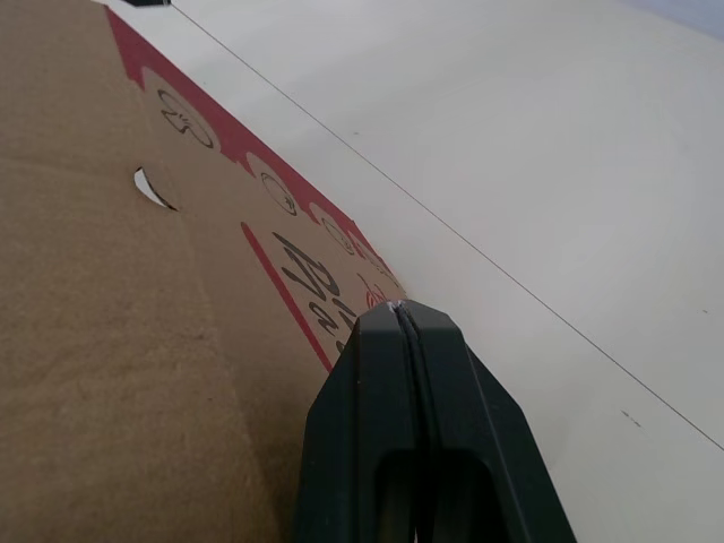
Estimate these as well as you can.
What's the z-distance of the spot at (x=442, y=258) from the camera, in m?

0.323 m

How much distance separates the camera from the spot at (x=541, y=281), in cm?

30.9 cm

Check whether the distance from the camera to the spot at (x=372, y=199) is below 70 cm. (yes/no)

yes

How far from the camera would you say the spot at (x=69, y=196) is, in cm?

7.7 cm

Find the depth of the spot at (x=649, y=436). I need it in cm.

24.9 cm

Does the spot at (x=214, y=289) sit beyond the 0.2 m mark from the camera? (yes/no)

no

